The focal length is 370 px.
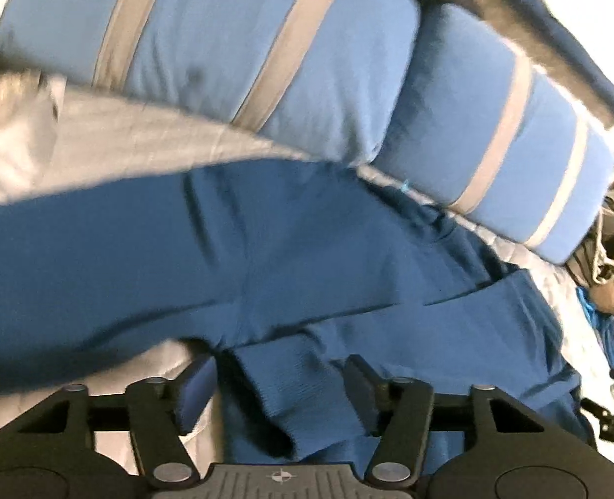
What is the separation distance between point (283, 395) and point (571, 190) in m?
0.719

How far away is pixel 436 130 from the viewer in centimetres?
52.5

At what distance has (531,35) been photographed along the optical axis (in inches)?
21.83

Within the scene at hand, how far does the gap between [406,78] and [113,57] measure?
407 millimetres

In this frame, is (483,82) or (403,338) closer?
(403,338)

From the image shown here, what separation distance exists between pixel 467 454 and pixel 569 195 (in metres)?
0.770

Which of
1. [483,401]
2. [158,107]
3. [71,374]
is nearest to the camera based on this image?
[483,401]

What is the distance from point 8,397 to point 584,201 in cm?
93.3

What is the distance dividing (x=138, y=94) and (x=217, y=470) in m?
0.471

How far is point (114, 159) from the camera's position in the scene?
0.333 metres

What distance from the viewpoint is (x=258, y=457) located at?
18.2cm

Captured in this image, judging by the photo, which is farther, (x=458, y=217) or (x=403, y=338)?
(x=458, y=217)

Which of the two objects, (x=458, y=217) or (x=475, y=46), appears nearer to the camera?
(x=475, y=46)

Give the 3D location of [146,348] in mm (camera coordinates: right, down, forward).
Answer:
(-96, 58, 201)

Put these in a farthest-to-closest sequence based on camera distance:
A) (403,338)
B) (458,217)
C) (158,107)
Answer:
(458,217), (158,107), (403,338)

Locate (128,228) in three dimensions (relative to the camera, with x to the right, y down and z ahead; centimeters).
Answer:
(-14.1, -1.9, 27.1)

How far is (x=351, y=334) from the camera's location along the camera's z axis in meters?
0.281

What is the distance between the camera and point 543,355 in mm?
401

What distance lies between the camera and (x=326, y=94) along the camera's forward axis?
45.8cm

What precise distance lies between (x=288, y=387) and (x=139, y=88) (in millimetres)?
396

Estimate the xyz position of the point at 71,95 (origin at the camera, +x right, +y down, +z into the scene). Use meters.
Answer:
(-0.289, -0.202, 0.367)

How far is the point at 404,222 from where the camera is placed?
0.464 meters

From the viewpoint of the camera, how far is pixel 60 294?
19.8 cm
